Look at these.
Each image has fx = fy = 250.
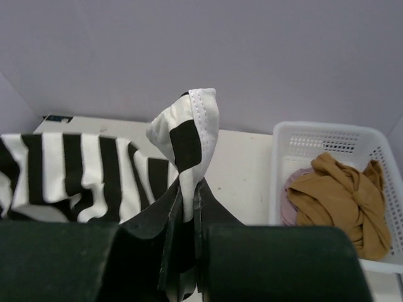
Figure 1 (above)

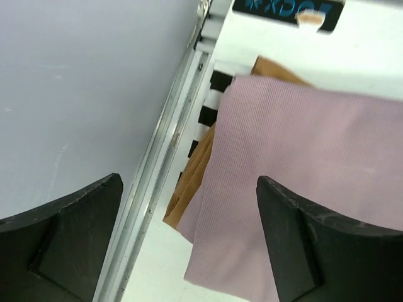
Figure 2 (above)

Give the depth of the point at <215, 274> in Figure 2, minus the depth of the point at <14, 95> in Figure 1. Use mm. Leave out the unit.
-656
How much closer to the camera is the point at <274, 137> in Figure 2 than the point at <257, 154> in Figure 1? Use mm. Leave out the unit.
510
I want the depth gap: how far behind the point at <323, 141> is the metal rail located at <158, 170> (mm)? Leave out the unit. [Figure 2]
105
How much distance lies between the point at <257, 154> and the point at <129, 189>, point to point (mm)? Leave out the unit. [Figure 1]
496
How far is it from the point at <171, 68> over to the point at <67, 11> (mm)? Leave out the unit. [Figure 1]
290
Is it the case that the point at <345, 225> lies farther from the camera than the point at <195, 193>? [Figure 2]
nope
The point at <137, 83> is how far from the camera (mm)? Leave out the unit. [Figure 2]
275
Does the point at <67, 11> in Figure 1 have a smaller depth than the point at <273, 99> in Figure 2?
nope
